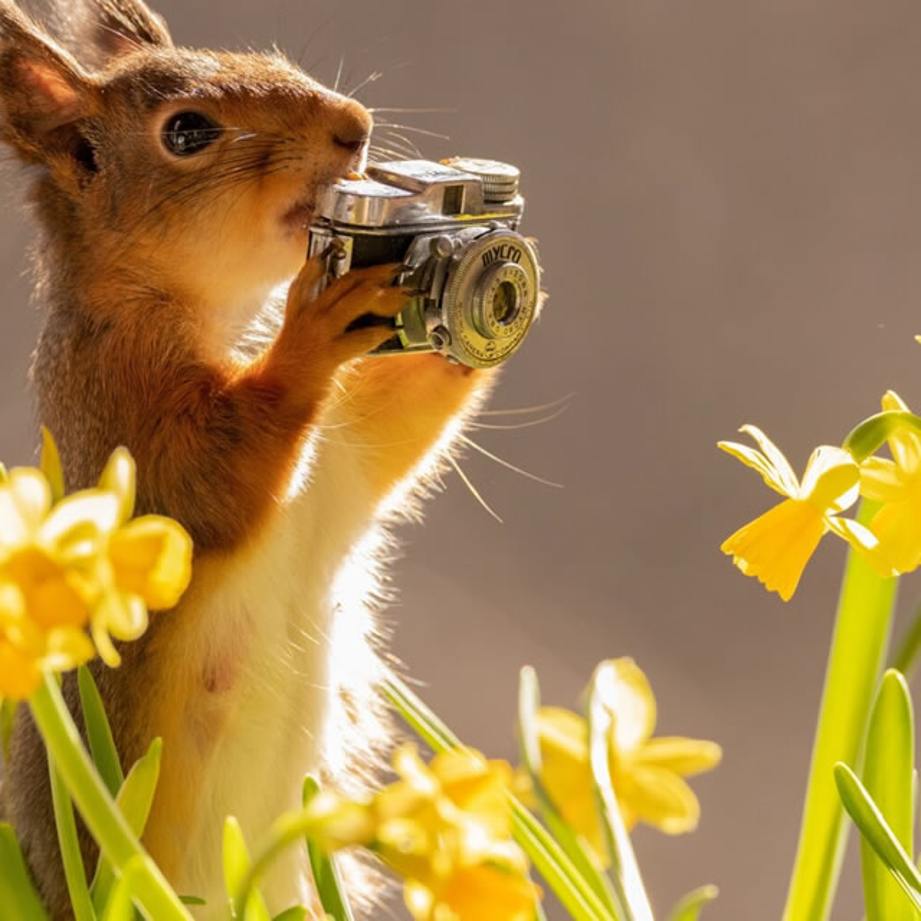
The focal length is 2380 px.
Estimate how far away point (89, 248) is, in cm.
48.3
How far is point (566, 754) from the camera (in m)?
0.347
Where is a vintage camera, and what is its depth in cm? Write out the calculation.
Pixel: (438, 252)
Opposite edges: (348, 180), (527, 330)
Apparent span = √((527 - 348)² + (330 - 180)²) = 234 px
True span ≈ 3.9 cm
Distance from the camera = focal length × true span / apparent span = 2380 × 3.9 / 234 = 39.7 cm
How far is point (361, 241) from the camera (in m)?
0.401
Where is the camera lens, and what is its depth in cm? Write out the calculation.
Pixel: (490, 297)
Opposite edges: (475, 366), (505, 229)
Apparent span = √((505 - 475)² + (366 - 229)²) = 140 px
True span ≈ 2.3 cm
Distance from the camera = focal length × true span / apparent span = 2380 × 2.3 / 140 = 39.1 cm
